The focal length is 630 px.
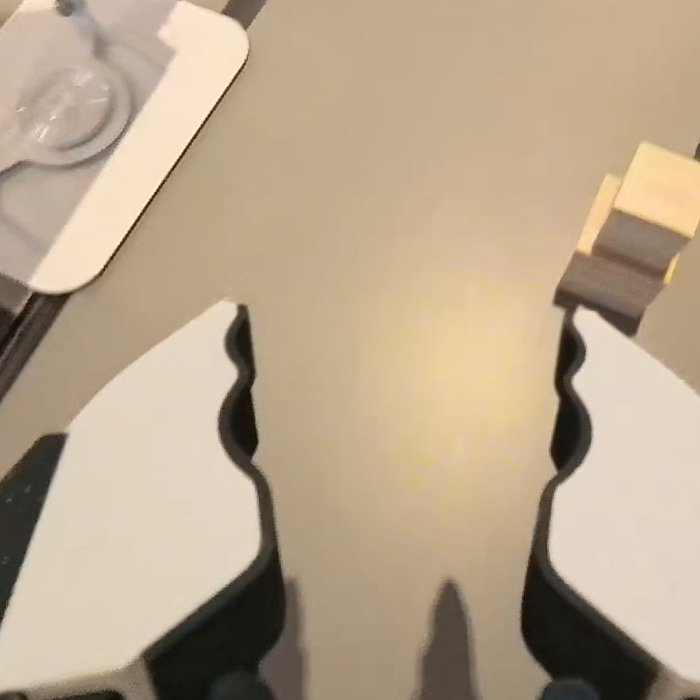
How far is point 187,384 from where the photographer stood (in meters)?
0.10

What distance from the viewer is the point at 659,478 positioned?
3.15 inches

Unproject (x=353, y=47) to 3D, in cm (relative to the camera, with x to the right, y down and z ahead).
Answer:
(0.6, -20.9, 43.8)

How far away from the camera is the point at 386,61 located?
0.43m

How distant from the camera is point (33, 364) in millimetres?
389

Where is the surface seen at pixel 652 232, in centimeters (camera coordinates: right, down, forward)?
(14.6, -5.6, 28.6)

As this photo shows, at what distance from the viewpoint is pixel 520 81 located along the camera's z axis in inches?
16.36

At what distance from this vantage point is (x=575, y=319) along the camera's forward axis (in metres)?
0.12

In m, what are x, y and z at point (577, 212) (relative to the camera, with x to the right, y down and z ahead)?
(0.145, -0.086, 0.381)

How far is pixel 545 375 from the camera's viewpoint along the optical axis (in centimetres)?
35.1

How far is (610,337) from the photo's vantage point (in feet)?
0.36

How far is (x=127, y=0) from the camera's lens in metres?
0.47
